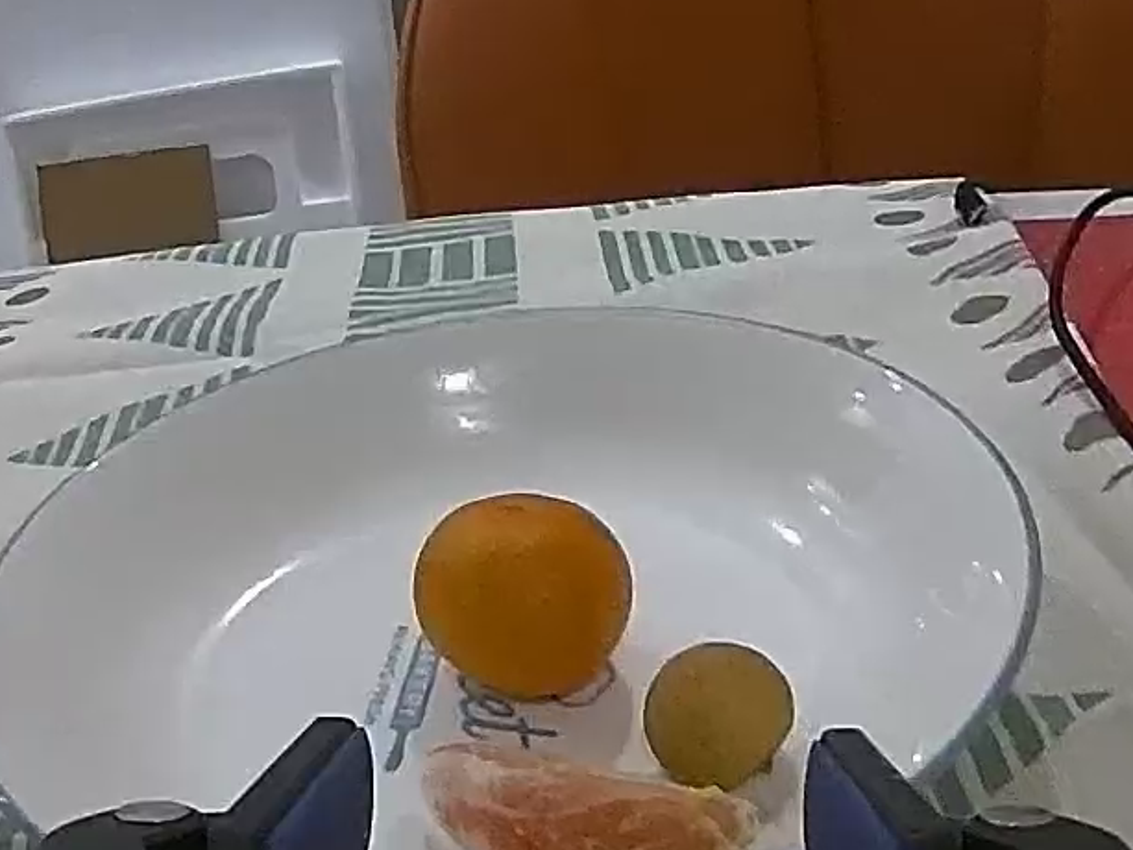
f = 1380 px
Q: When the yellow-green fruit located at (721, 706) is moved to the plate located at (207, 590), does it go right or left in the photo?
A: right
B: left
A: B
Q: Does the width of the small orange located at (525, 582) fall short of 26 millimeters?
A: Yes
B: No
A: B
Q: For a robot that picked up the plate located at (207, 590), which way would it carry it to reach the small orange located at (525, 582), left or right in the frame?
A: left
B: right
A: B
